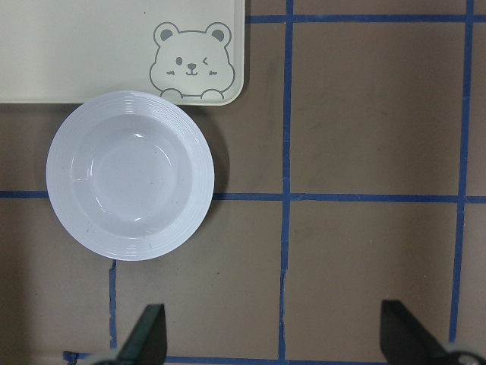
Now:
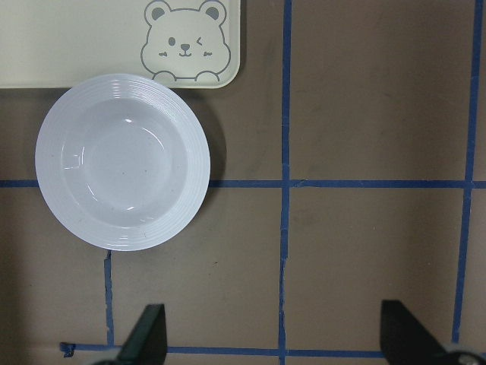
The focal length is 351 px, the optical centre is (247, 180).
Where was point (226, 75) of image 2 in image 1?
[230, 93]
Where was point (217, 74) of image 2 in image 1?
[222, 92]
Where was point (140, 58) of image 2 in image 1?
[148, 76]
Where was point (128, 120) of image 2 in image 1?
[136, 135]
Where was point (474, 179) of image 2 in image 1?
[467, 194]
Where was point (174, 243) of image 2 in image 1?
[177, 254]
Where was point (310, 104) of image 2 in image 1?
[310, 121]
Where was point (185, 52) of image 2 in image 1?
[192, 71]
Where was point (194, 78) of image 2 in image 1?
[200, 96]
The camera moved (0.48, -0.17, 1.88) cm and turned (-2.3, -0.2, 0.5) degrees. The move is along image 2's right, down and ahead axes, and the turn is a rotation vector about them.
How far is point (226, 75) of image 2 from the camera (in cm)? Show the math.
Same point in image 1: (230, 93)
Lens distortion: small
Corrected for the turn = (230, 93) rotated by (2.3, 0.2, -0.5) degrees = (230, 78)
Disparity in x = 230 - 226 = 4 px, too small to triangulate
Depth ≈ 45.5 cm
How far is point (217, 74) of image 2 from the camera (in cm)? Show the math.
Same point in image 1: (222, 92)
Lens distortion: small
Corrected for the turn = (222, 92) rotated by (2.3, 0.2, -0.5) degrees = (222, 77)
Disparity in x = 222 - 217 = 5 px, too small to triangulate
Depth ≈ 45.5 cm
